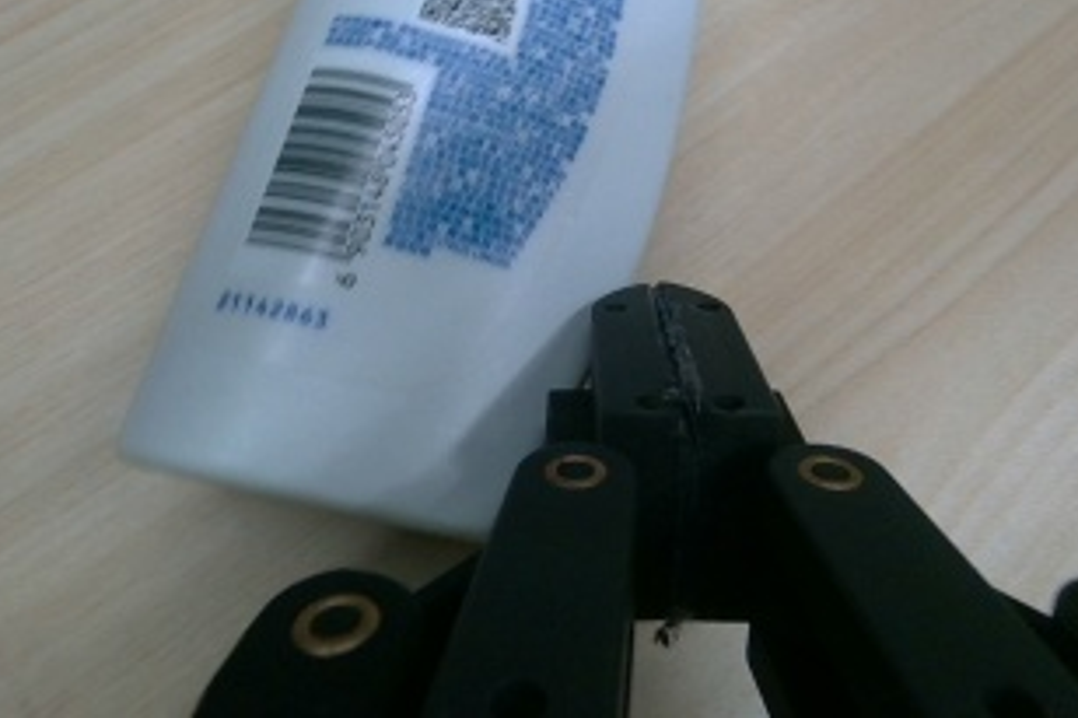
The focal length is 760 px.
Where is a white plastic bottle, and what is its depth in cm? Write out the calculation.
Position in the image: (435, 211)
Endpoints: (257, 105), (634, 256)
Size in pixels = √((634 - 257)² + (256 - 105)²) = 406 px
Actual size ≈ 5.8 cm
Depth = focal length × actual size / size in pixels = 760 × 5.8 / 406 = 10.9 cm
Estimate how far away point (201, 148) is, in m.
0.135
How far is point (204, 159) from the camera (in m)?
0.135
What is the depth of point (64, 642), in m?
0.111
